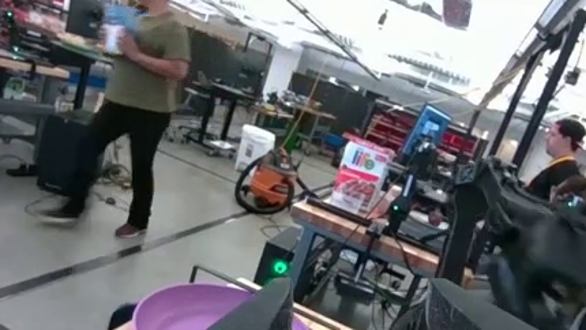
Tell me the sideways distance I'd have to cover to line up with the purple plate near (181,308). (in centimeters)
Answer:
left: 17.2 centimeters
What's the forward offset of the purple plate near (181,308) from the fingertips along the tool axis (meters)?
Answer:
0.332 meters
